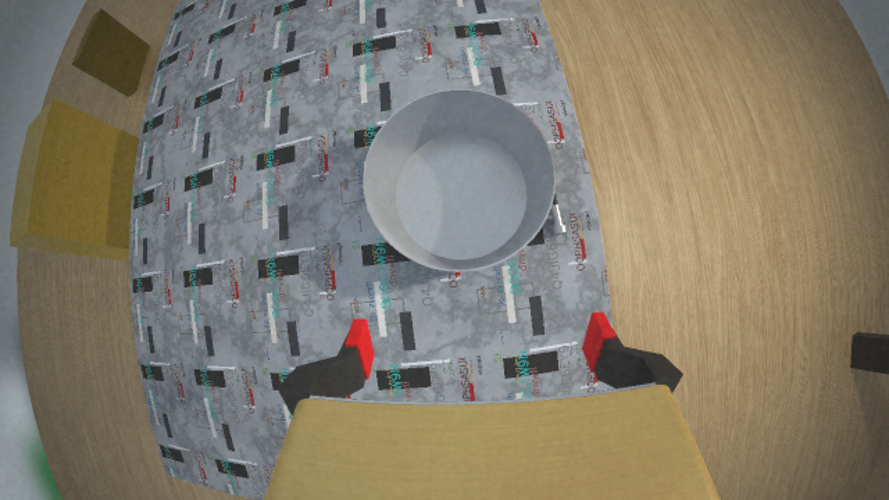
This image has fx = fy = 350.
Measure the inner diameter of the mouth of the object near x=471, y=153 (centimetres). Roughly 19.1 centimetres
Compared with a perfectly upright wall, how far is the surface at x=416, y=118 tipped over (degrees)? Roughly 7 degrees
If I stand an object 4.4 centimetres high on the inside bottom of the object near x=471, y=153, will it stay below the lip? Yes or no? Yes
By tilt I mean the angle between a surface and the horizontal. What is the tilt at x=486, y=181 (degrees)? Roughly 0 degrees
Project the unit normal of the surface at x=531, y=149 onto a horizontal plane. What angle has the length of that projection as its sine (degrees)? Roughly 81 degrees
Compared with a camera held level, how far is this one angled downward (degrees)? Roughly 83 degrees
